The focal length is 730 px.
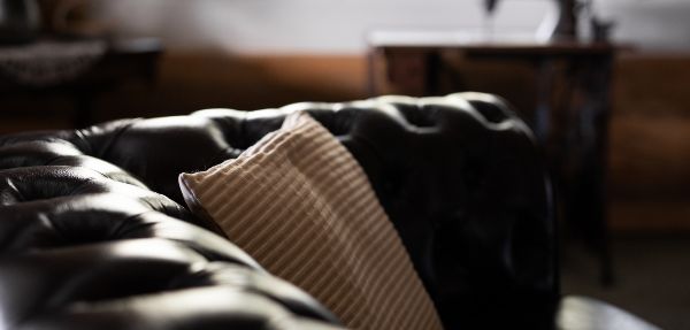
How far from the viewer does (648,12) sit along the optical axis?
2631mm

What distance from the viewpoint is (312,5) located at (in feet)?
8.62

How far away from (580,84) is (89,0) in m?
1.67

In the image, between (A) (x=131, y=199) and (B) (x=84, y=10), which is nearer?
(A) (x=131, y=199)

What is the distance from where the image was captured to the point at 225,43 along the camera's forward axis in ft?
8.61

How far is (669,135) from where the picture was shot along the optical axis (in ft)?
8.67

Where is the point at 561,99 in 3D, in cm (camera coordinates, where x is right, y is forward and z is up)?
(77, 258, 23)

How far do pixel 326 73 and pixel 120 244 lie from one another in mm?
2189

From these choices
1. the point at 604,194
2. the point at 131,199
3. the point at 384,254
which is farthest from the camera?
the point at 604,194

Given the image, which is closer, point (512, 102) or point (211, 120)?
point (211, 120)

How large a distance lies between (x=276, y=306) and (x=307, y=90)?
225 cm

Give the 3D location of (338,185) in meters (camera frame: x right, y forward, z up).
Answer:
(-0.01, 0.82, -0.02)

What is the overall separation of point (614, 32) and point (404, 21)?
2.49ft

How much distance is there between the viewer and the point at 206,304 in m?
0.40

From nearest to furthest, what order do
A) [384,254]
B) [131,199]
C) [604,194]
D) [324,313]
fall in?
[324,313], [131,199], [384,254], [604,194]

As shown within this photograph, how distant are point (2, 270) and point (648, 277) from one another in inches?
80.7

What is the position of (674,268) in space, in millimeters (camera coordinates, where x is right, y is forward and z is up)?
(1007, 2232, -316)

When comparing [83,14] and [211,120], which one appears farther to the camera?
[83,14]

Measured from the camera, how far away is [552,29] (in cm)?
218

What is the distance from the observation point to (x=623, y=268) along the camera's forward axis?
2.23 metres

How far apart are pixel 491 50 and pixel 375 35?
0.51 metres

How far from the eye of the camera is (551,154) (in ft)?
8.07

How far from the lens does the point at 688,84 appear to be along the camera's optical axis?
2619 millimetres
